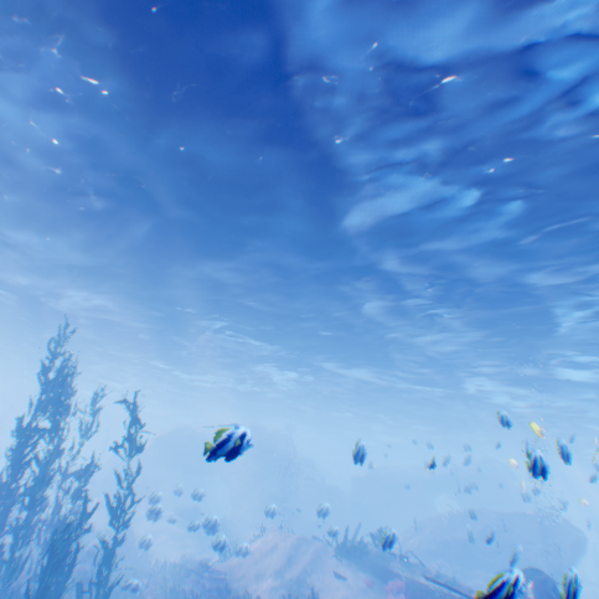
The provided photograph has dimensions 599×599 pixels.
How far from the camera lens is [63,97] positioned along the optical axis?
8451 mm

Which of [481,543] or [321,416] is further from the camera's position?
[321,416]

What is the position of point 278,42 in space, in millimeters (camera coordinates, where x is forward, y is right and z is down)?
(7130, -419, -4676)

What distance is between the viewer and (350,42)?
7085 millimetres

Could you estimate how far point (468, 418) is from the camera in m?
37.4

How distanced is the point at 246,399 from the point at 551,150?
38570mm

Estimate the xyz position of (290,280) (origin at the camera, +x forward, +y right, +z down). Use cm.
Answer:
(1584, -44, -76)

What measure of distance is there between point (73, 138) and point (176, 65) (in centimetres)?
393

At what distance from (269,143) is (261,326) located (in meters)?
12.9

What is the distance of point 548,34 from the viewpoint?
6840 millimetres

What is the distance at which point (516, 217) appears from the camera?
11.2 meters

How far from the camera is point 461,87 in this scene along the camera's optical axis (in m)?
7.78

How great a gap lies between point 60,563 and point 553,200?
14193mm

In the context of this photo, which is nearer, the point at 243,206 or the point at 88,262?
the point at 243,206

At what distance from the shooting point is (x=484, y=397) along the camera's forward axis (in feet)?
97.2

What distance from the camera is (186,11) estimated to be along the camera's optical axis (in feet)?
22.0

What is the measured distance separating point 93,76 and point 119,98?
25.4 inches

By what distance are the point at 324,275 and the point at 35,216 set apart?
10645 millimetres

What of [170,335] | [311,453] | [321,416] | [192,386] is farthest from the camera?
[311,453]

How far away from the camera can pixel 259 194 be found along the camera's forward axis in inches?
436

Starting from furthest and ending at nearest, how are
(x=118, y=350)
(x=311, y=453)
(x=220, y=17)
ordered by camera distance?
1. (x=311, y=453)
2. (x=118, y=350)
3. (x=220, y=17)

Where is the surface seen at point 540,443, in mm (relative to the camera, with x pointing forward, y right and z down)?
(45025, 25008, 15124)

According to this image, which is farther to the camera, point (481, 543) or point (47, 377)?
point (481, 543)
